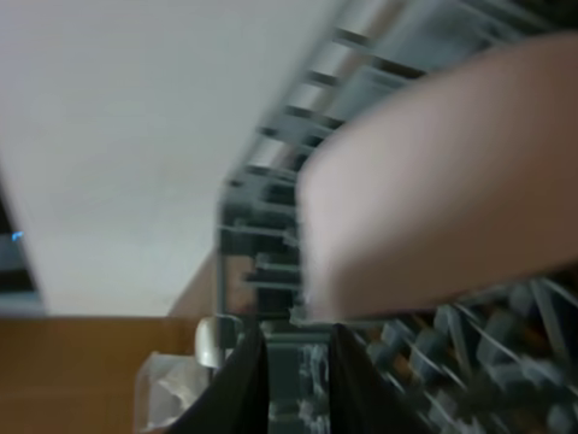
The depth at point column 577, row 387 is 0.16 meters.
For point column 47, row 339 versus point column 248, row 33, closer to the camera is point column 248, row 33.
Comparing how far point column 141, row 254 and point column 69, row 326 are from the camera, the farther is point column 69, row 326.
The z-distance from the camera to point column 136, row 141 is 0.50 meters.
Relative to the camera, point column 102, row 383 sits at a depth of 1.18 meters.
